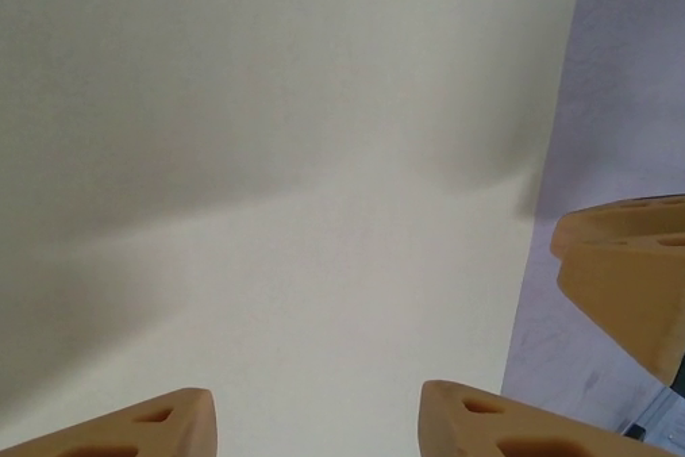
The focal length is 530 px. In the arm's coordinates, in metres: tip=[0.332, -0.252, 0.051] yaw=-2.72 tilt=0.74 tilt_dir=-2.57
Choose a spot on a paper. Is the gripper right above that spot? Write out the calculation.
Paper: at (222, 154)
Where the gripper would land: (210, 327)
Error right in the picture ~ 0.004 m
Error up in the picture ~ 0.039 m
Picture right, in the arm's axes = (cos(yaw), sin(yaw)) = (cos(-2.72), sin(-2.72)) = (-0.912, -0.409)
Picture up, in the arm's axes = (-sin(yaw), cos(yaw)) = (0.409, -0.912)
Move = error right * picture right + error up * picture up = 0.004 * (-0.912, -0.409) + 0.039 * (0.409, -0.912) = (0.012, -0.037) m
Goal = tip + move = (0.332, -0.252) + (0.012, -0.037) = (0.344, -0.289) m
Distance to move = sqrt(0.012**2 + (-0.037)**2) = 0.039 m
Lined up (within 0.02 m)? 0.039 >= 0.02, so no
